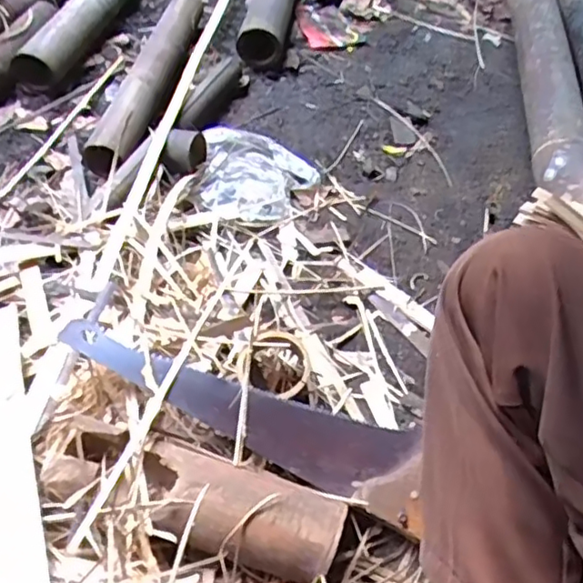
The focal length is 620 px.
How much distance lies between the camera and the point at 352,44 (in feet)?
4.13

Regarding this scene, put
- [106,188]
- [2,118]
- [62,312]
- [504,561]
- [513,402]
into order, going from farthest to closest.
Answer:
[2,118] → [106,188] → [62,312] → [504,561] → [513,402]

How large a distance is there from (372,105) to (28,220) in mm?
604

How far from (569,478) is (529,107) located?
0.74 meters

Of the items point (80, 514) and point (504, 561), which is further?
point (80, 514)

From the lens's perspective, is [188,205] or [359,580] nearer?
[359,580]

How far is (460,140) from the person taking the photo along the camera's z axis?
3.540 feet

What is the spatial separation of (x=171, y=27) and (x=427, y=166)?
0.55 metres

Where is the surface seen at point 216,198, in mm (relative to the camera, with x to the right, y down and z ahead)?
(-113, -140, 941)

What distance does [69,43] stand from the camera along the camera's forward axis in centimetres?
110.4

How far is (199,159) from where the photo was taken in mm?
961

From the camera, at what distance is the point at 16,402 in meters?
0.69

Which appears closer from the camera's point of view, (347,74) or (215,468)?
(215,468)

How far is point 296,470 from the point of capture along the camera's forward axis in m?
0.64

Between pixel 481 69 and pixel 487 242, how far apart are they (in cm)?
95.2

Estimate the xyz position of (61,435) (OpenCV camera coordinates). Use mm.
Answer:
(-242, 151, 674)

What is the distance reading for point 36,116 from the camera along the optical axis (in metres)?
1.08

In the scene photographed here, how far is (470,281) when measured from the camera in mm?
412

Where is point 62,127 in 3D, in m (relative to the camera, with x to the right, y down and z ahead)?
(-0.384, -0.276, 1.065)

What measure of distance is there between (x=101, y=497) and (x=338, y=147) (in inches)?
26.30

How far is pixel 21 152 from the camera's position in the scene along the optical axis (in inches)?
40.18

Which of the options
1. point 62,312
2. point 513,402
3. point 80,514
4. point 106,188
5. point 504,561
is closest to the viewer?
point 513,402

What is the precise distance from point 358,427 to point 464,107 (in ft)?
2.36
